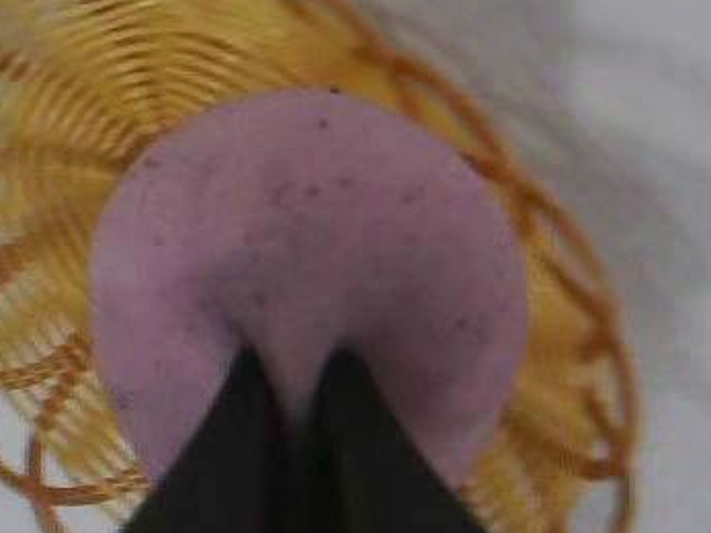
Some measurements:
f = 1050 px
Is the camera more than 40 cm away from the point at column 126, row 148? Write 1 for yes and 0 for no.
0
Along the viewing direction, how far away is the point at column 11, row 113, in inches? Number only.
8.8
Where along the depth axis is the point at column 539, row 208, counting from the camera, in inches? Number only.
9.2
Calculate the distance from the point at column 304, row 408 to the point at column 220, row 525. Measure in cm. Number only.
3.0
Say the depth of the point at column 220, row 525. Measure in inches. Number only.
3.4
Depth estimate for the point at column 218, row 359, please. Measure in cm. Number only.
11.9
